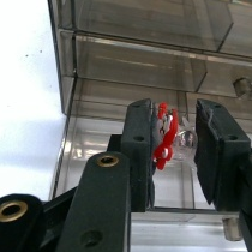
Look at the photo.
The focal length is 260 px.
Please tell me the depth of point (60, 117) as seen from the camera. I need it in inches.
It's about 7.2 in away.
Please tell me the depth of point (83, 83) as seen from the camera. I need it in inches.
It's about 7.8 in away.
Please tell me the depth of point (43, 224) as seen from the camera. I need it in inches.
It's about 2.6 in away.
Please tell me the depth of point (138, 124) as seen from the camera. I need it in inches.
It's about 3.5 in away.
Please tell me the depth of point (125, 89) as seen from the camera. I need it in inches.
It's about 7.9 in away.
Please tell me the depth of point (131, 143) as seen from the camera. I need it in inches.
It's about 3.1 in away.
